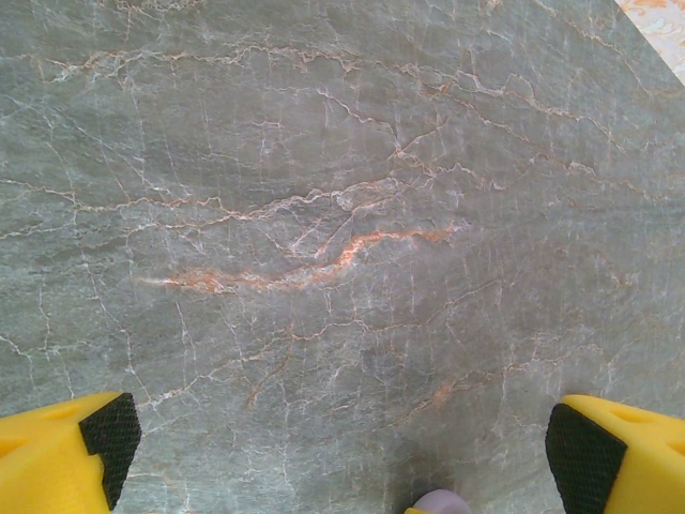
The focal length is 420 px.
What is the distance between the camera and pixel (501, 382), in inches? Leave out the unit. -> 11.6
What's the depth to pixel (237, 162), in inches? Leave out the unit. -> 7.5
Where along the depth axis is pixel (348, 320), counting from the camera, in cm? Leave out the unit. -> 22.4
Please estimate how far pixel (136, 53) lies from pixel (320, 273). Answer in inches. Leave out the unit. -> 4.9
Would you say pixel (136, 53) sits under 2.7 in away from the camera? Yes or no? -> no
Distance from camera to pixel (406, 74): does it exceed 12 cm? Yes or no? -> yes
